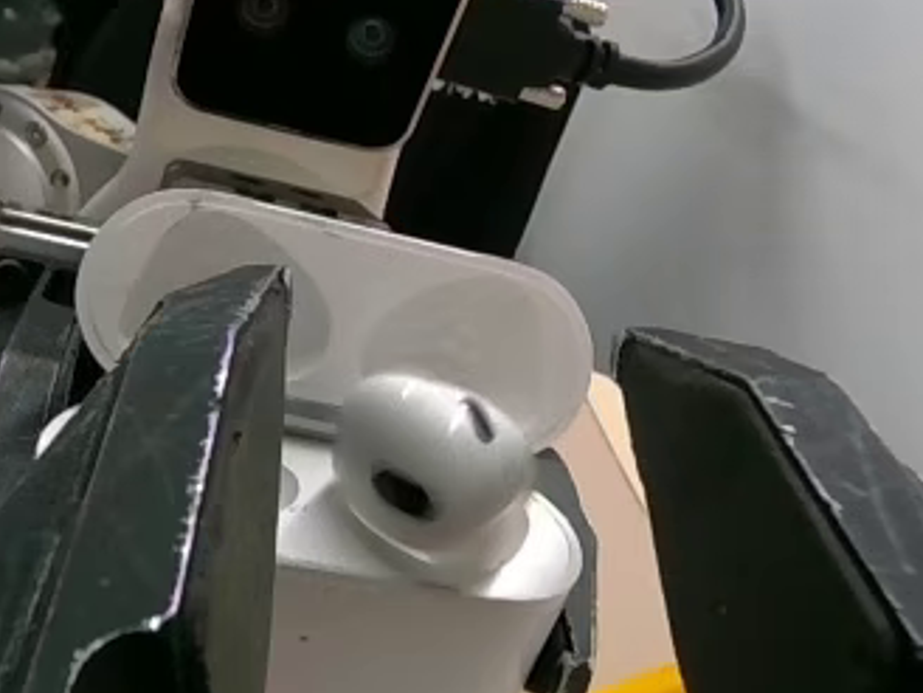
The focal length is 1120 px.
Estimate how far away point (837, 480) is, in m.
0.068
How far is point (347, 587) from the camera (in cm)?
10.7
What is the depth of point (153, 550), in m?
0.060
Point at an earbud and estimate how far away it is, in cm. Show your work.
Location: (434, 463)
Opposite edges: (335, 455), (530, 488)
Span in the image = √((530 - 335)² + (488 - 455)²) = 198 px
Real span ≈ 2.0 cm
Depth = focal length × real span / span in the image = 1120 × 2.0 / 198 = 11.3 cm
